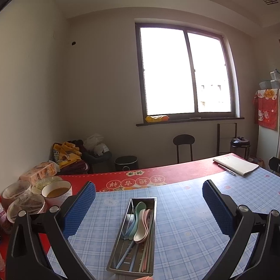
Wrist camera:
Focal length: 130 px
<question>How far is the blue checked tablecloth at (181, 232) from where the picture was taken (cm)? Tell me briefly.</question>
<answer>Looks like 29.1 centimeters.</answer>
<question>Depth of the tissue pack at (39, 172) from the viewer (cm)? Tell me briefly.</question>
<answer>Around 60.4 centimeters.</answer>
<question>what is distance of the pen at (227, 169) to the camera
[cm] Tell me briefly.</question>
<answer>About 57.8 centimeters.</answer>
